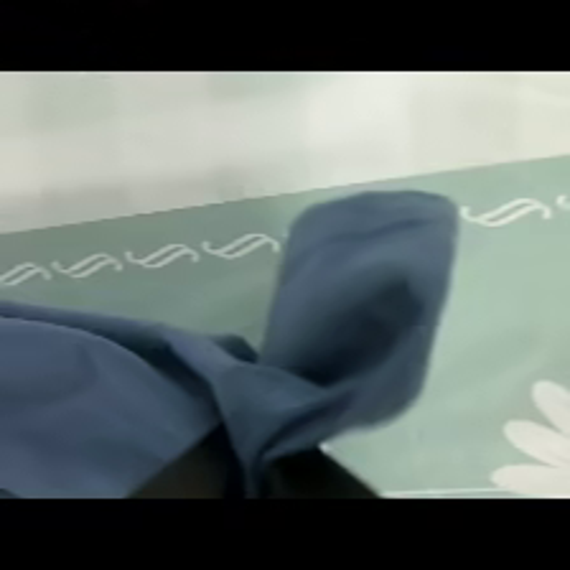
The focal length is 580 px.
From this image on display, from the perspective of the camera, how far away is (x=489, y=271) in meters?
0.244

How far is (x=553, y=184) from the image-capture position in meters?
0.235

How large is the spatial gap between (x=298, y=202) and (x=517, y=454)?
146 millimetres

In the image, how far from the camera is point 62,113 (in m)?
0.263

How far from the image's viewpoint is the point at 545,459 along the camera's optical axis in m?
0.254

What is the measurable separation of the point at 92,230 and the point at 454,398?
180 mm

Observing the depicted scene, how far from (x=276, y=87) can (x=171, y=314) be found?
0.109 meters

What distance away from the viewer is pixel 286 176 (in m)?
0.252

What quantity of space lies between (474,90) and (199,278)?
13.8cm

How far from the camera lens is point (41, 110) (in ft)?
0.864

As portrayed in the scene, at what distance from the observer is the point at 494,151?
23.8cm

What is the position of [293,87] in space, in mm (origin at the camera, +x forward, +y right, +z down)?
(245, 19, -96)

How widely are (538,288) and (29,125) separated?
23.3 centimetres

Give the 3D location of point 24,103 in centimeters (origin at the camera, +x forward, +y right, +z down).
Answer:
(26.3, -10.1, -9.6)

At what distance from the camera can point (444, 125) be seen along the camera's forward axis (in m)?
0.239

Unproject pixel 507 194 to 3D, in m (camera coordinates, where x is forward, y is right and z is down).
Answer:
(0.238, 0.106, -0.050)

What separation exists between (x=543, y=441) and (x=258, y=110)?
188 mm

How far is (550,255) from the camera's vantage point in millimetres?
240
